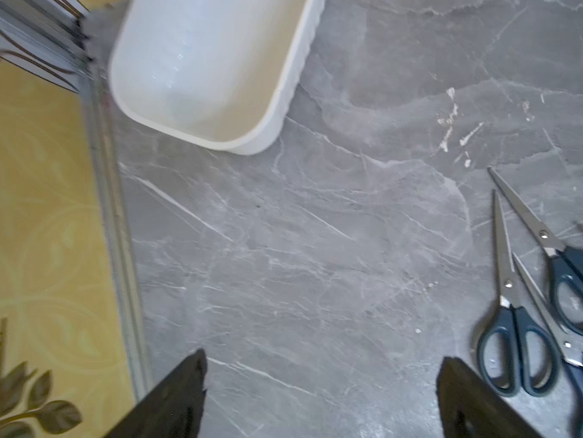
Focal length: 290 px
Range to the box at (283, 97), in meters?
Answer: Roughly 0.252 m from the viewpoint.
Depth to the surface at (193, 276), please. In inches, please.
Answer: It's roughly 12.4 in from the lens.
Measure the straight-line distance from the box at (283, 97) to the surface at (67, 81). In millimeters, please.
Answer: Looks like 297 mm.
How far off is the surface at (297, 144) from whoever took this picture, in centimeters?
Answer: Close to 29.7 cm.
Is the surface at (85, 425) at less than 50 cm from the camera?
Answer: Yes.
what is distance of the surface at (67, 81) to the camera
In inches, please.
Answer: It's 14.6 in away.
